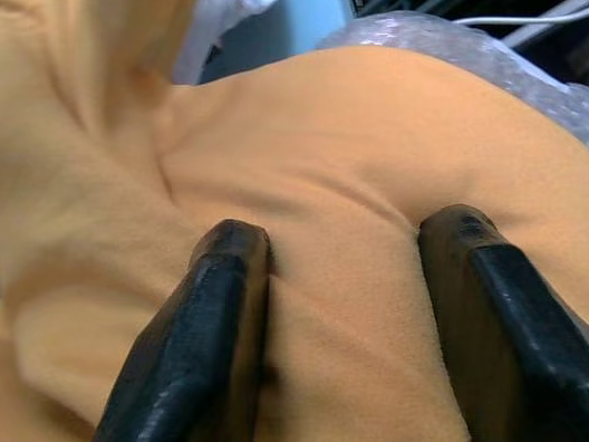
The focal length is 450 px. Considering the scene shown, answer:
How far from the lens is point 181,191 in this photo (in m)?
0.120

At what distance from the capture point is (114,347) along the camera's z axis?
3.90 inches

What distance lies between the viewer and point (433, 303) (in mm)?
89

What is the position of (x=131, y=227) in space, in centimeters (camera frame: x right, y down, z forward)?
(-3.7, 0.1, 10.4)

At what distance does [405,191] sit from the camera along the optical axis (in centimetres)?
10.4

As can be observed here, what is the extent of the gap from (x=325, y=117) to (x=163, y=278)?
0.062m

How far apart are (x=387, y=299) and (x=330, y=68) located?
0.284ft

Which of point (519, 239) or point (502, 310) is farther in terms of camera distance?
point (519, 239)

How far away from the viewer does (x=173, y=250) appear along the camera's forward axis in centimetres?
10.2

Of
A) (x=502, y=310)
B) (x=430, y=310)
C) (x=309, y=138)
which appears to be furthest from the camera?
(x=309, y=138)

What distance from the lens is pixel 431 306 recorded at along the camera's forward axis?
0.089 meters

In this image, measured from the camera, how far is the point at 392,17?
6.75 inches

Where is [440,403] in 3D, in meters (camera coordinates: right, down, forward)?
(0.024, 0.030, 0.076)

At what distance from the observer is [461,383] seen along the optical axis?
0.242 ft

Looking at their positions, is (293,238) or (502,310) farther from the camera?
(293,238)

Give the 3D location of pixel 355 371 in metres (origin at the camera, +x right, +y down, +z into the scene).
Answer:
(0.010, 0.026, 0.078)

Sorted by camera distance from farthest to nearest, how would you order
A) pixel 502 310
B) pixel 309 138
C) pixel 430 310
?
pixel 309 138 > pixel 430 310 > pixel 502 310

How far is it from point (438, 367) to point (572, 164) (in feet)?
0.204

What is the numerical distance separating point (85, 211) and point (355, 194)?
0.063m

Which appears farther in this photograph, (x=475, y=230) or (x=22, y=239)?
(x=22, y=239)

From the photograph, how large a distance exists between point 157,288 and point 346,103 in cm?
7.0

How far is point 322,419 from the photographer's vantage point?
0.076 metres
